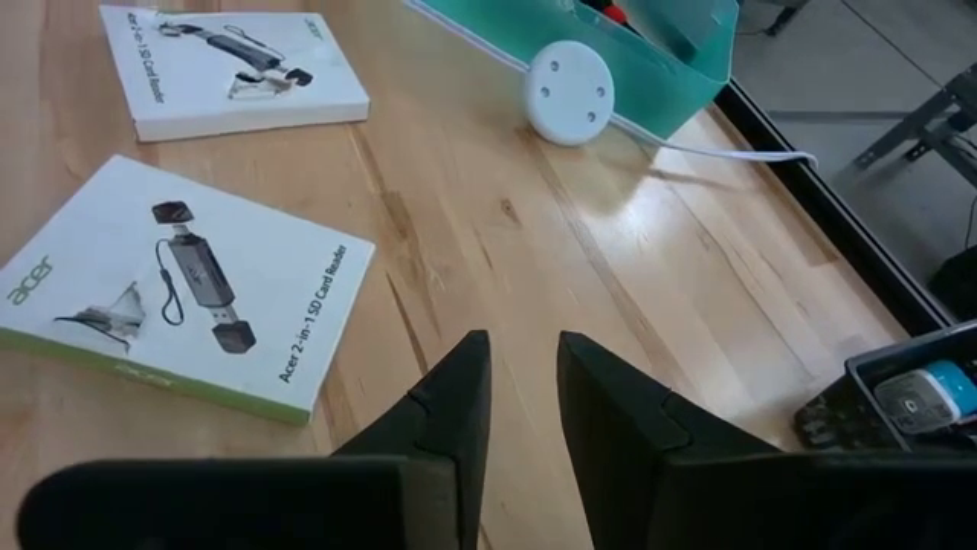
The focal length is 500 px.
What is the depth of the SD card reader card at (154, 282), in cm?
17.7
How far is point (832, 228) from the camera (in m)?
0.39
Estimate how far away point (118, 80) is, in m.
0.25
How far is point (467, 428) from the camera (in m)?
0.07
